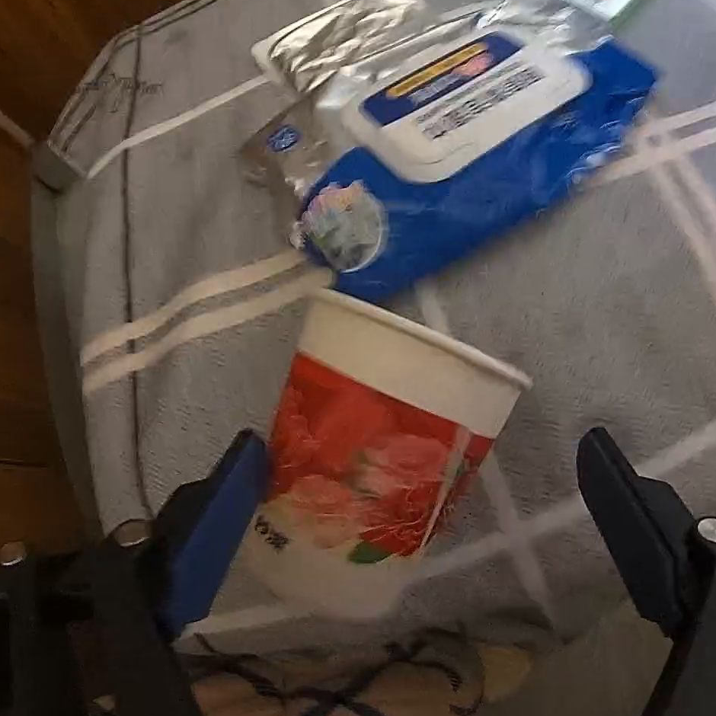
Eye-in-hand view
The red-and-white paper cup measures 4.8 cm across.
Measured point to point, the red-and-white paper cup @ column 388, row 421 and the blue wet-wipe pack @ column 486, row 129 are 11.3 cm apart.
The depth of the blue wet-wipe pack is 15.9 cm.
